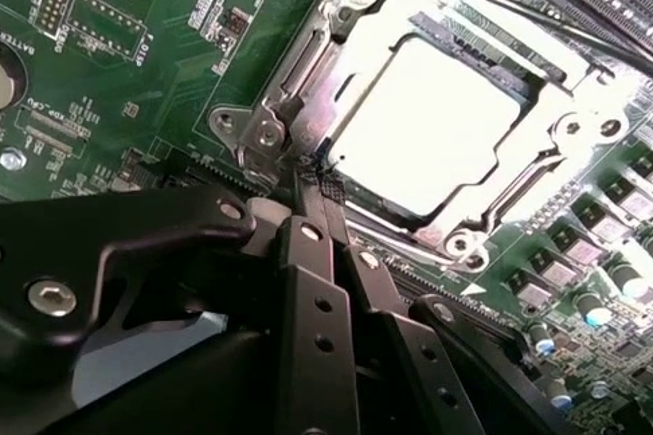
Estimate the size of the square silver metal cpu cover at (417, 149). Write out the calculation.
Actual size ≈ 4.2 cm
Edge pixels: (385, 197), (471, 69)
Size in pixels = √((471 − 385)² + (197 − 69)²) = 154 px
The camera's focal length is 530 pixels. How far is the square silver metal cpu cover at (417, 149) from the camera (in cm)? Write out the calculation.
Distance from the camera = focal length × actual size ÷ size in pixels = 530 × 4.2 ÷ 154 = 14.5 cm
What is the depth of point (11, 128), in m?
0.163
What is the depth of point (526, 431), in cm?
9.3
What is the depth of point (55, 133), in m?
0.163
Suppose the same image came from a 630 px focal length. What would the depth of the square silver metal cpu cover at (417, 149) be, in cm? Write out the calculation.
Distance from the camera = focal length × actual size ÷ size in pixels = 630 × 4.2 ÷ 154 = 17.2 cm
